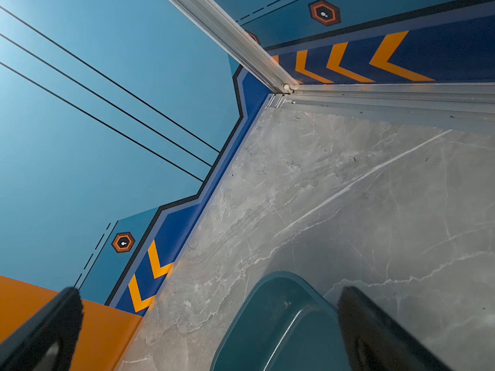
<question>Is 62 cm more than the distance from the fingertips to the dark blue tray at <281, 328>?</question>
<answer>Yes</answer>
